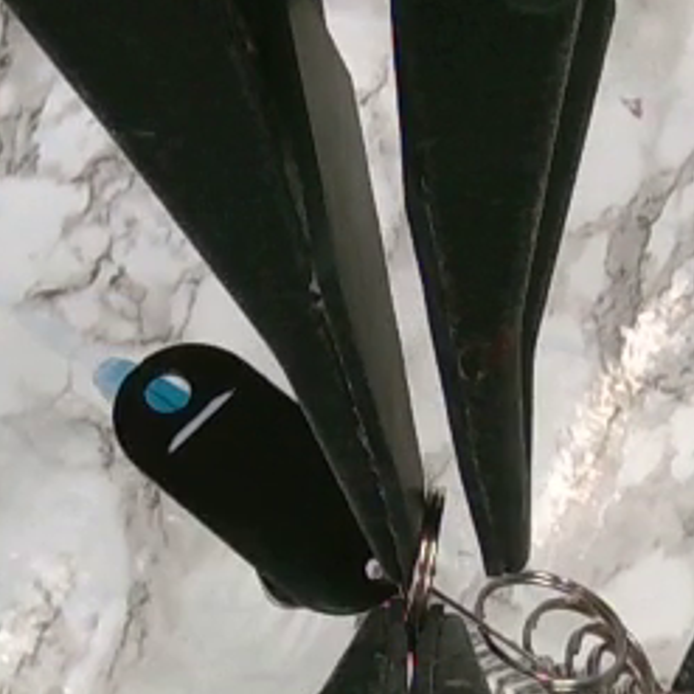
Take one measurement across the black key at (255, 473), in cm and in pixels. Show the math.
Real span ~ 4.8 cm
Opposite edges: (141, 364), (387, 599)
Span in the image = sqrt((387 - 141)**2 + (599 - 364)**2) = 340 px
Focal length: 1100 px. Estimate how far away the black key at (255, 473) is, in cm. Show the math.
Depth = focal length * real span / span in the image = 1100 * 4.8 / 340 = 15.5 cm
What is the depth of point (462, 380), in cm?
11.6
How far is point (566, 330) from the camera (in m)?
0.382
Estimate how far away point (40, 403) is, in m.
0.342
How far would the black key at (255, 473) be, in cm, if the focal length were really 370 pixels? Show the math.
Depth = focal length * real span / span in the image = 370 * 4.8 / 340 = 5.2 cm
